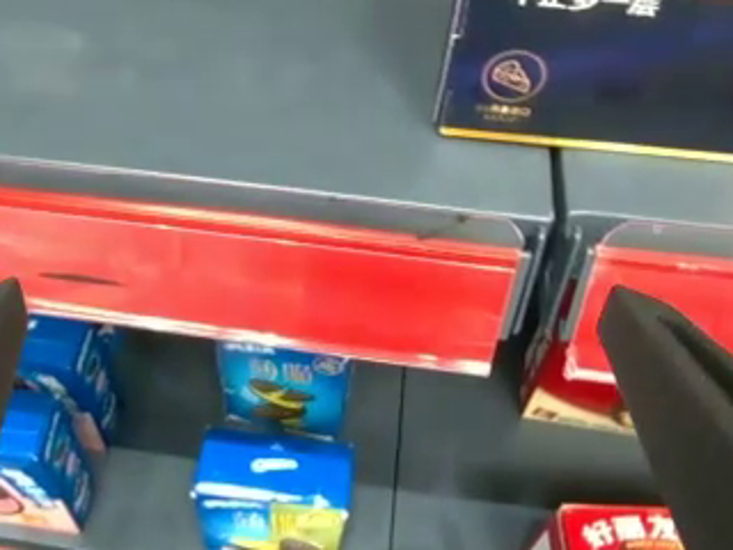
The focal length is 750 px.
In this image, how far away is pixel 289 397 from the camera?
0.563 meters

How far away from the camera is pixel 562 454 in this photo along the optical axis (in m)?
0.623

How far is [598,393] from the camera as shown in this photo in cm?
60.7

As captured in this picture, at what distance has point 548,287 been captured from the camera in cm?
22.7

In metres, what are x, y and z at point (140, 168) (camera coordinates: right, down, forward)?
(-0.067, -0.031, 0.215)

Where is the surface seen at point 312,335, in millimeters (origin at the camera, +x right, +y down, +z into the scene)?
(-17, 19, 229)

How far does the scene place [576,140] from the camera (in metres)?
0.230

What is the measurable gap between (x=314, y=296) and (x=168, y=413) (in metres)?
0.436

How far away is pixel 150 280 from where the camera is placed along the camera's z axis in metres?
0.221

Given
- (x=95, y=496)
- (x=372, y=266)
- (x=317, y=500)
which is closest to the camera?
(x=372, y=266)

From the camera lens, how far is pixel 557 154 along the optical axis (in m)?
0.232

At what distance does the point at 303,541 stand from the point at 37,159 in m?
0.363

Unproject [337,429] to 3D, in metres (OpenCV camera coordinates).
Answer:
(-0.024, 0.123, 0.589)

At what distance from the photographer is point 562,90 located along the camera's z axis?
0.218 meters

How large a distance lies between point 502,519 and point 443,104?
1.450ft

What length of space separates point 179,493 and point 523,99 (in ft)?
1.509

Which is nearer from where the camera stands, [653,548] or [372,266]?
[372,266]

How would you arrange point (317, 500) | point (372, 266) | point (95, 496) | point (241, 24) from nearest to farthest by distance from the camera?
1. point (372, 266)
2. point (241, 24)
3. point (317, 500)
4. point (95, 496)

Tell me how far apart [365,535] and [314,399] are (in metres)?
0.113

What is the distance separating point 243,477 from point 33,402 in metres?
0.155

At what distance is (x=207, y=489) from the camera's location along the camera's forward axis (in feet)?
1.504

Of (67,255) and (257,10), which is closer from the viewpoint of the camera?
(67,255)

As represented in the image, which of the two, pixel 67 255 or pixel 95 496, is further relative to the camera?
pixel 95 496
